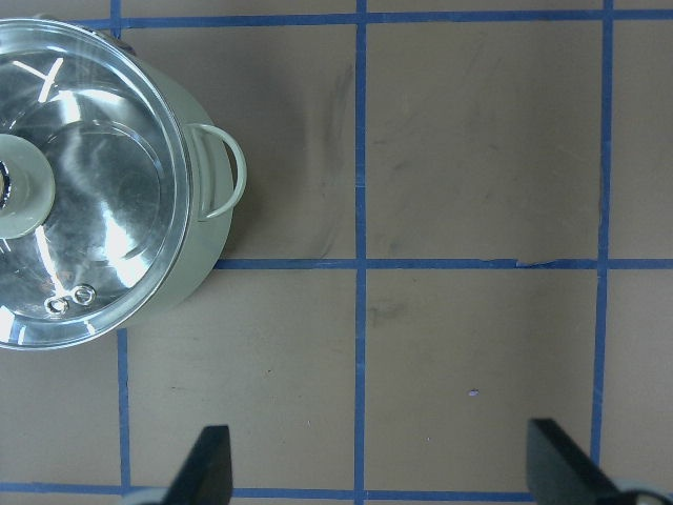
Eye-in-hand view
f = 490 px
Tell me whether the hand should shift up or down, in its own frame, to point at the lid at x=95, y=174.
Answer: up
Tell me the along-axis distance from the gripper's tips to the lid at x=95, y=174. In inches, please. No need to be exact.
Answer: 9in
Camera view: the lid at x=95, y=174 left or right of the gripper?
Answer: left
